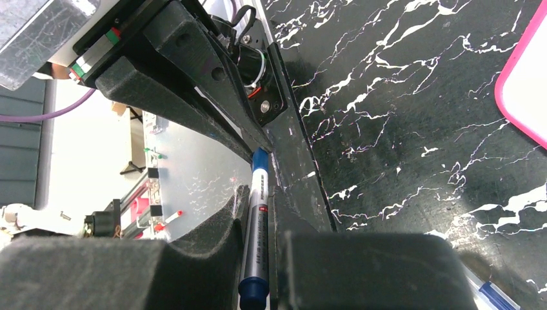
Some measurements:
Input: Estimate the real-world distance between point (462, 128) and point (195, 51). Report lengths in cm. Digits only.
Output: 24.3
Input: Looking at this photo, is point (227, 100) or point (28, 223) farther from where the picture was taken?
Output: point (28, 223)
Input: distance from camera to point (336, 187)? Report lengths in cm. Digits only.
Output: 34.8
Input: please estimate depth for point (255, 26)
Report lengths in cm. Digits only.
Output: 50.2
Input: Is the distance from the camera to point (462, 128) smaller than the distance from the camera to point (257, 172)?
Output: no
